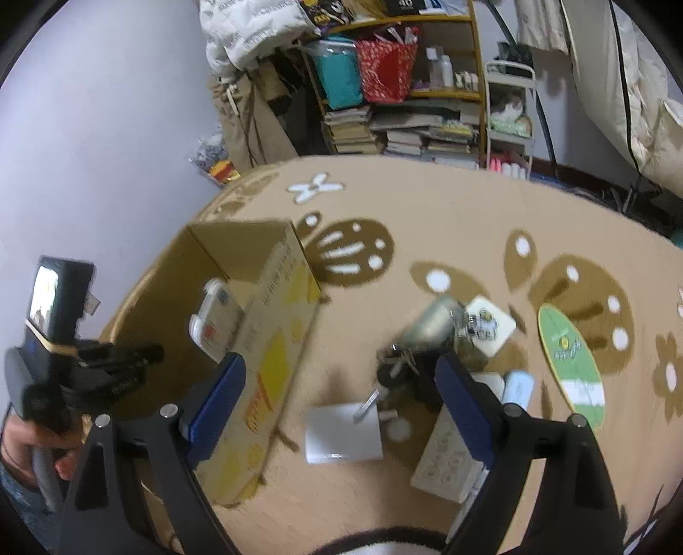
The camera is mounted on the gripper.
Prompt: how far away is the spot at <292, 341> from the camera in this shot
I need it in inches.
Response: I'd estimate 9.4 inches.

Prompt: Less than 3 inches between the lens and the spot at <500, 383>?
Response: no

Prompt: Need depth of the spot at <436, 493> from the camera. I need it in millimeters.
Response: 140 millimeters from the camera.

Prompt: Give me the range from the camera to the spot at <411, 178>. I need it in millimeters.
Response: Maybe 401 millimeters.

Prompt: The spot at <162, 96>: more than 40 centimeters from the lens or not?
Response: yes

